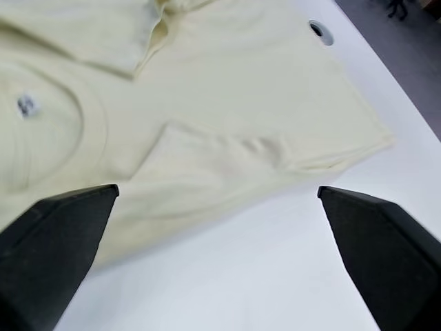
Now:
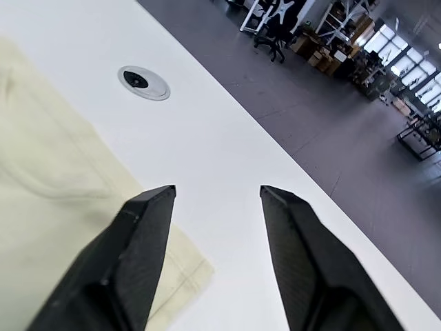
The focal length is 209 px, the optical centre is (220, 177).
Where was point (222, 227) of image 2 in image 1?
[364, 125]
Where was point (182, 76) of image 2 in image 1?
[340, 28]
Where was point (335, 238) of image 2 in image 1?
on the gripper
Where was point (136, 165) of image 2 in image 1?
[322, 81]
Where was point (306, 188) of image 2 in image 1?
[419, 126]
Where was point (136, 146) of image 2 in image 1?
[321, 71]
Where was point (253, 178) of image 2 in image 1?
[383, 107]
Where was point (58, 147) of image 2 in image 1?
[293, 64]
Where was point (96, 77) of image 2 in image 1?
[298, 26]
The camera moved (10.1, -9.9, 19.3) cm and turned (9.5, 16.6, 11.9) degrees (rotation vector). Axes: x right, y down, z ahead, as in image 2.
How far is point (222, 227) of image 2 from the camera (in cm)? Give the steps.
In image 1: (364, 125)
Lens distortion: small
Without the rotation = (364, 125) rotated by (-9.5, -16.6, -11.9) degrees = (277, 147)
Disparity in y = 147 - 227 = -80 px
Pixels from centre = 147 - 177 = -30 px
Depth = (focal length * move down - pixels from centre * move ahead) / disparity = (209 * (-9.9) - (-30) * 19.3) / (-80) = (-2069.1 - (-579)) / (-80) = -1490.1 / (-80) = 18.6 cm
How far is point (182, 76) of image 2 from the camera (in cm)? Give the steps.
In image 1: (340, 28)
Lens distortion: small
Without the rotation = (340, 28) rotated by (-9.5, -16.6, -11.9) degrees = (239, 74)
Disparity in x = 239 - 182 = 57 px
Pixels from centre = 239 - 220 = 19 px
Depth = (focal length * move right - pixels from centre * move ahead) / disparity = (209 * 10.1 - 19 * 19.3) / 57 = (2110.9 - 366.7) / 57 = 1744.2 / 57 = 30.6 cm
